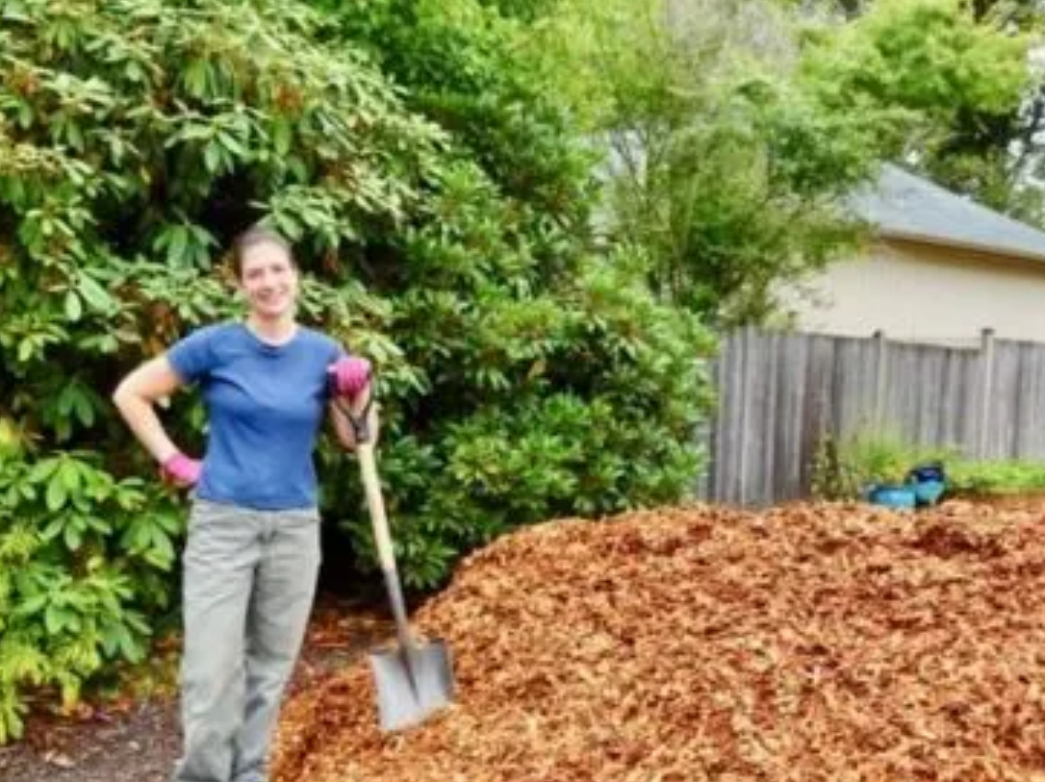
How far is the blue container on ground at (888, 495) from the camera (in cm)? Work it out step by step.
Endpoints: (866, 496), (917, 497)
Real size ≈ 33.6 cm
Size in the image = √((917 - 866)² + (497 - 496)²) = 51 px
Focal length ≈ 1290 px
Distance = focal length × real size / size in the image = 1290 × 33.6 / 51 = 849.9 cm
